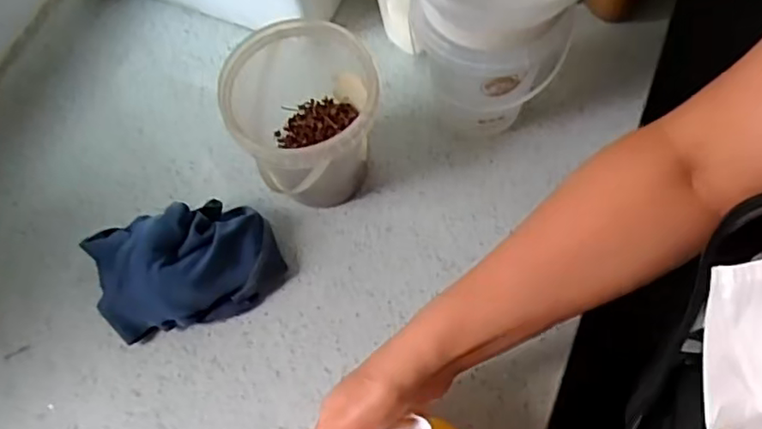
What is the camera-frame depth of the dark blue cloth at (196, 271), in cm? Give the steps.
Edge pixels: (96, 305), (282, 254)
Actual size parallel to the image plane ~ 16.2 cm
Apparent size = sqrt((282 - 96)**2 + (305 - 254)**2) = 193 px
Focal length ~ 620 px
Distance from the camera = focal length * actual size / apparent size = 620 * 16.2 / 193 = 52.0 cm
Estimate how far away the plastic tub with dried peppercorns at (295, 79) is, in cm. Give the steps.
Edge pixels: (300, 18), (301, 203)
Actual size parallel to the image plane ~ 15.6 cm
Apparent size = sqrt((301 - 300)**2 + (203 - 18)**2) = 185 px
Distance from the camera = focal length * actual size / apparent size = 620 * 15.6 / 185 = 52.3 cm
